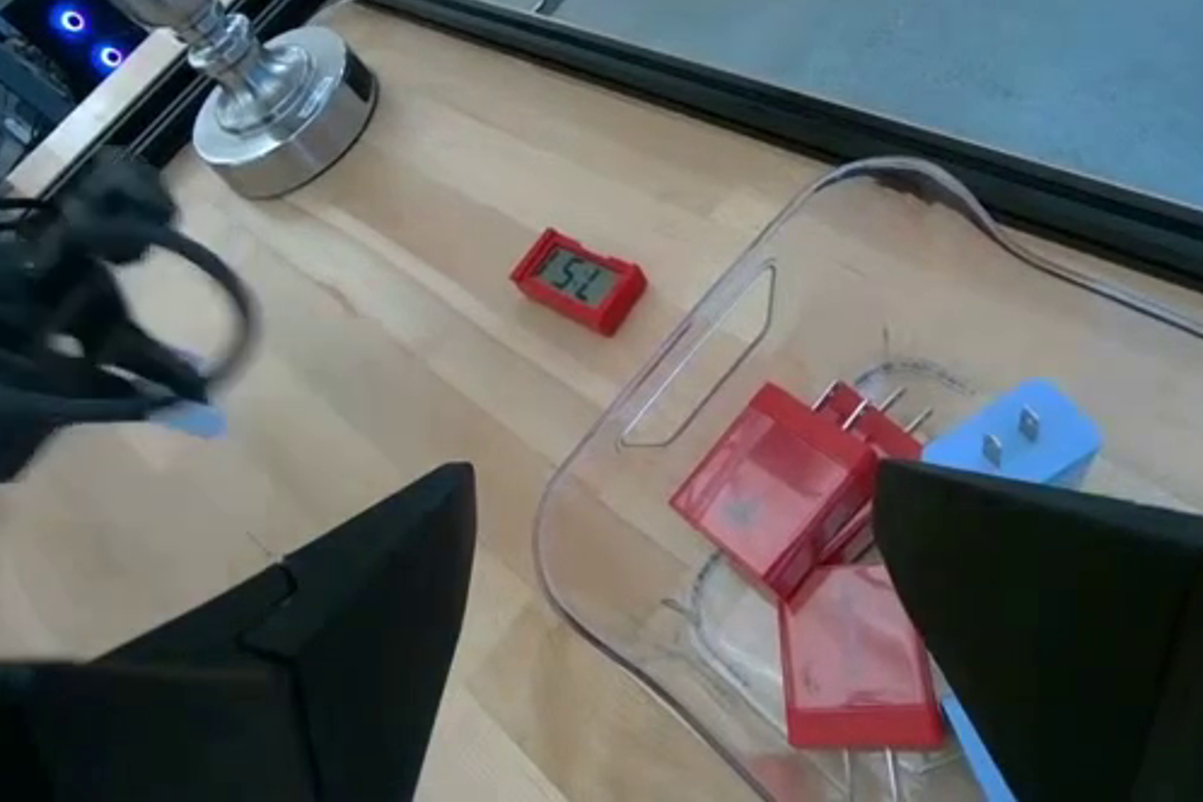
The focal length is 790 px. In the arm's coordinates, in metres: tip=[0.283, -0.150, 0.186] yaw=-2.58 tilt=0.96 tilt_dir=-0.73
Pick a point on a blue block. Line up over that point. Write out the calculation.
Blue block: at (1030, 440)
Going straight down, the gripper lands at: (845, 681)
Error right in the image ≈ 0.066 m
Error up in the image ≈ 0.059 m
Image right, in the arm's axes = (cos(yaw), sin(yaw)) = (cos(-2.58), sin(-2.58)) = (-0.846, -0.533)
Image up, in the arm's axes = (-sin(yaw), cos(yaw)) = (0.533, -0.846)
Move = error right × image right + error up × image up = 0.066 × (-0.846, -0.533) + 0.059 × (0.533, -0.846) = (-0.024, -0.085) m
New position = tip + move = (0.283, -0.150) + (-0.024, -0.085) = (0.259, -0.235) m
Length of the move = √((-0.024)² + (-0.085)²) = 0.088 m
Lined up already (within 0.02 m)? 0.088 ≥ 0.02, so no
